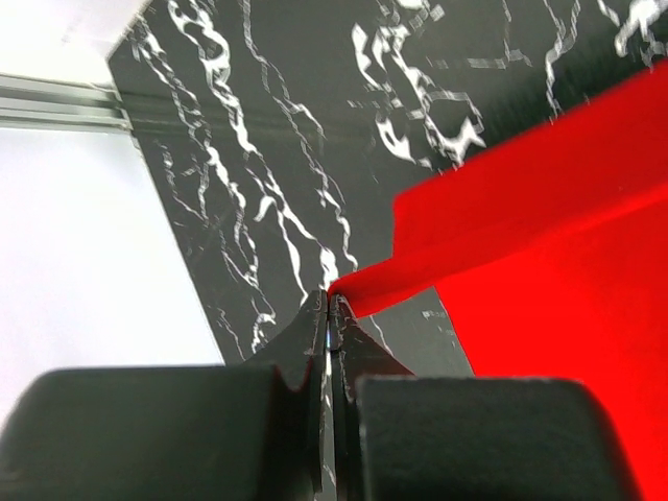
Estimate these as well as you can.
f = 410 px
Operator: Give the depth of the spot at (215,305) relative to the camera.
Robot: Around 33.6 centimetres.
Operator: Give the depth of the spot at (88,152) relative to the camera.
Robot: Around 37.7 centimetres.
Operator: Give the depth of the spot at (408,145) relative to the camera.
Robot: Around 22.2 centimetres.
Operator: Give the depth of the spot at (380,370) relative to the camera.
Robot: Around 8.3 centimetres.
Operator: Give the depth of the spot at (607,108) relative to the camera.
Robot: Around 16.4 centimetres.
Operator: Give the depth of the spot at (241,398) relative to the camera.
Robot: Around 3.3 centimetres.
